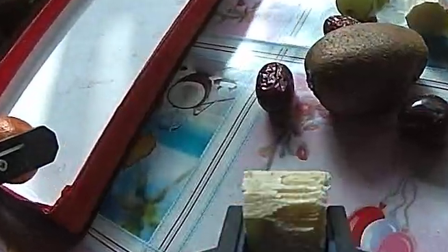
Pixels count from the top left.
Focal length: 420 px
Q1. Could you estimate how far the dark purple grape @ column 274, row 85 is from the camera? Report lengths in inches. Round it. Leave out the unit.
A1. 9

